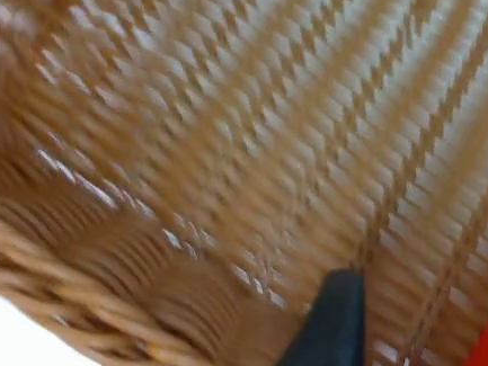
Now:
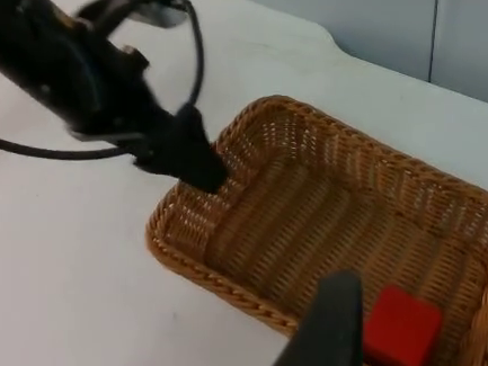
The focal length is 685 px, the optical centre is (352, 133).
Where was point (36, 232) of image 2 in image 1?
out of view
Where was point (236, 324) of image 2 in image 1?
out of view
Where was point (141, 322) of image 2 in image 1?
out of view
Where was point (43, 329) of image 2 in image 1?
out of view
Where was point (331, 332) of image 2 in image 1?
on the gripper
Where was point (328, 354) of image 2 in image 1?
on the gripper
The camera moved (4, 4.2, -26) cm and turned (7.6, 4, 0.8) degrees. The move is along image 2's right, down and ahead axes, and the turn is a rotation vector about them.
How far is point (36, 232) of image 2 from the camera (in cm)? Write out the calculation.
Same point in image 1: out of view, so can't triangulate
Depth ≈ 64.5 cm
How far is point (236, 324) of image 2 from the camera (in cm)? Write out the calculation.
Same point in image 1: out of view, so can't triangulate
Depth ≈ 58.5 cm
